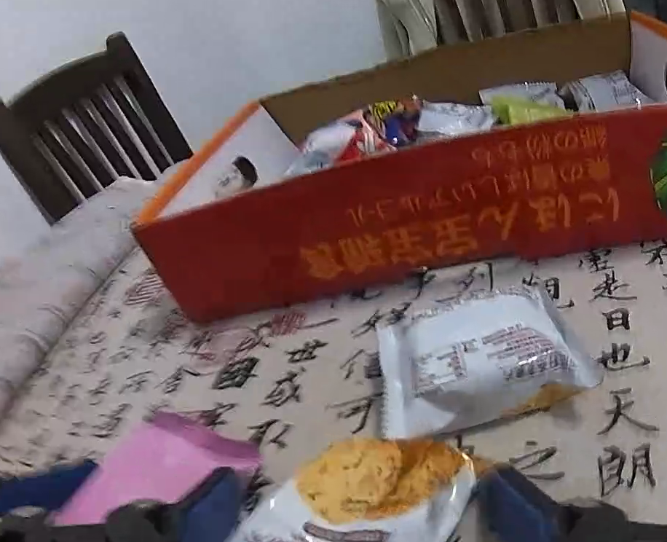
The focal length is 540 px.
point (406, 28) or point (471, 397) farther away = point (406, 28)
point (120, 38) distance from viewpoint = 99 cm
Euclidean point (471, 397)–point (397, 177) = 10 cm
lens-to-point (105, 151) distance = 92 cm
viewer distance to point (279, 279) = 28 cm
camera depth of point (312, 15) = 158 cm
